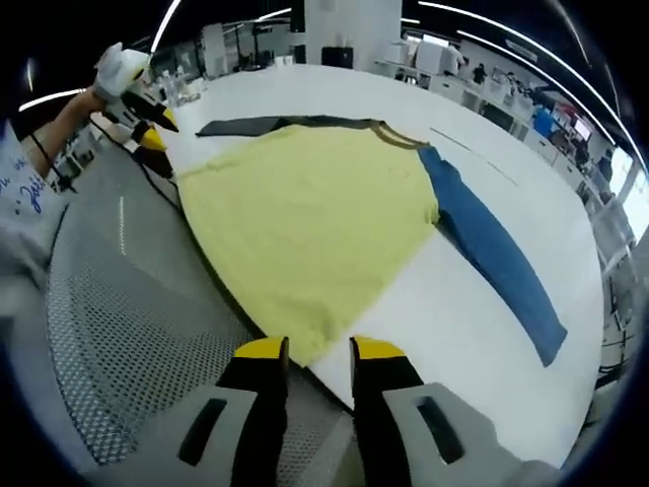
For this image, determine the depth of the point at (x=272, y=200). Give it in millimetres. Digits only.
281
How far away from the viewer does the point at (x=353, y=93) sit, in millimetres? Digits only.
616
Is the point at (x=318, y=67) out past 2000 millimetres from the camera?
Nope.
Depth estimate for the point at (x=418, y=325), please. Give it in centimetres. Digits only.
18.4
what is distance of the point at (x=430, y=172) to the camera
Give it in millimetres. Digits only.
323
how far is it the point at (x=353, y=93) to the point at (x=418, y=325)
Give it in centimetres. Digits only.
74.6
